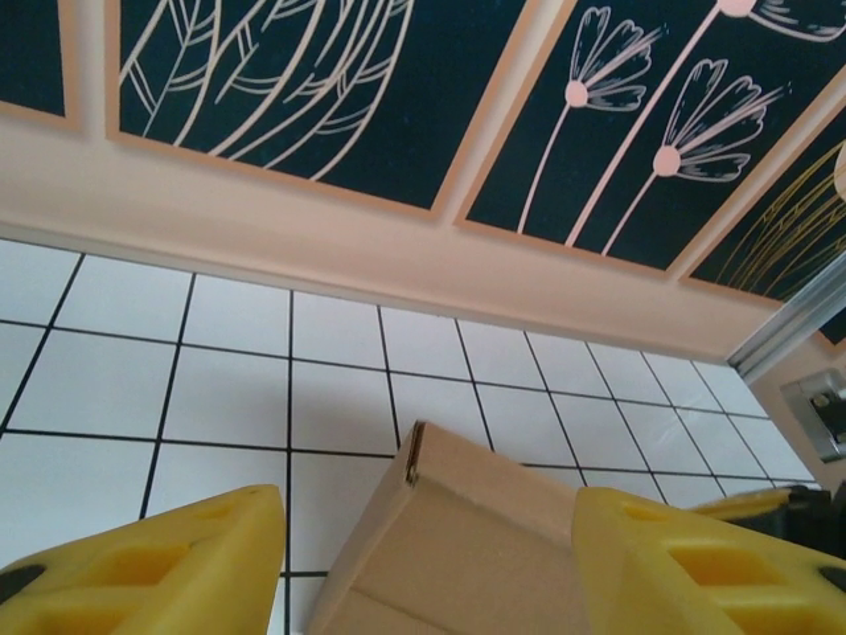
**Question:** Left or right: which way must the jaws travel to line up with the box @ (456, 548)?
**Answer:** right

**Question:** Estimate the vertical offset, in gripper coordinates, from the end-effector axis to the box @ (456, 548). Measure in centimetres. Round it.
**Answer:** 16 down

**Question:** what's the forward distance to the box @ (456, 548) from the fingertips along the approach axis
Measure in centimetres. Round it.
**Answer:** 13

